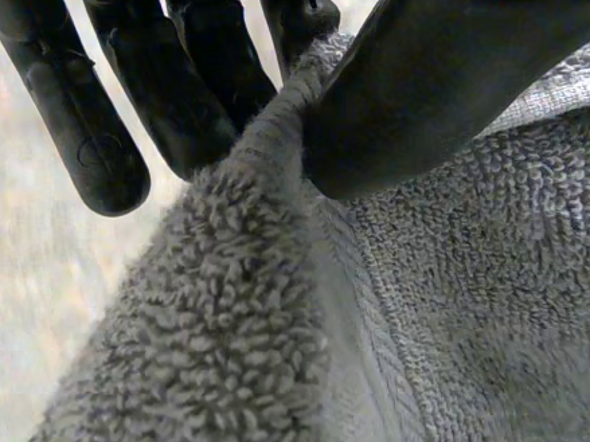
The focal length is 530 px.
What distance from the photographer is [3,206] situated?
0.562m

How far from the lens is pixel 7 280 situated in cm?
56.9

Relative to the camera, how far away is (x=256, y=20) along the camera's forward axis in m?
0.667

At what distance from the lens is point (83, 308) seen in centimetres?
60.5

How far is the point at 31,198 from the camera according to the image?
573 millimetres

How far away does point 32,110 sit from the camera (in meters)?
0.567
